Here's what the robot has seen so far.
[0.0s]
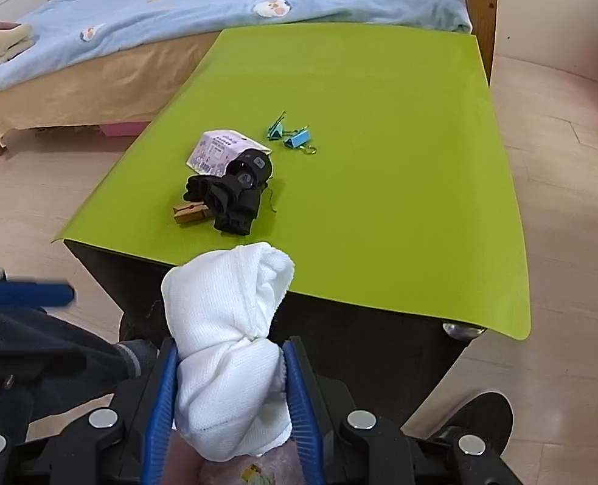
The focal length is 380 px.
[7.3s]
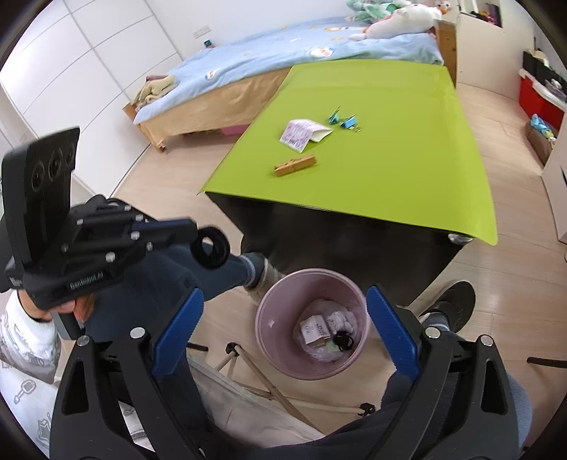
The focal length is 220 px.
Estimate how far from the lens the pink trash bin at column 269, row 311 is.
The camera is 0.422 meters from the pink trash bin at column 269, row 311.
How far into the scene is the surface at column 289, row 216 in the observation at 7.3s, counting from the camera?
The camera is 0.307 meters from the surface at column 289, row 216 in the observation at 7.3s.
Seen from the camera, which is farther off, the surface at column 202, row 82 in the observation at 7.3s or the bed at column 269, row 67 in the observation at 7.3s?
It's the surface at column 202, row 82 in the observation at 7.3s.
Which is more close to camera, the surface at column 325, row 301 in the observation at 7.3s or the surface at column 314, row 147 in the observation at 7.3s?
The surface at column 314, row 147 in the observation at 7.3s is the nearer one.
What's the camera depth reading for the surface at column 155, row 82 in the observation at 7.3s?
Its depth is about 1.013 meters.
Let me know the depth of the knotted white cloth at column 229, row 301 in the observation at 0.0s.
0.112 meters or so.
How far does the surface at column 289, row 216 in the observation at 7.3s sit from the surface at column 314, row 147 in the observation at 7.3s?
About 0.117 meters apart.
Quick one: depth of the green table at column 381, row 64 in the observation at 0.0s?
Somewhere near 0.497 meters.
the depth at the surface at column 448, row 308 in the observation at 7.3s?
0.375 meters, roughly.
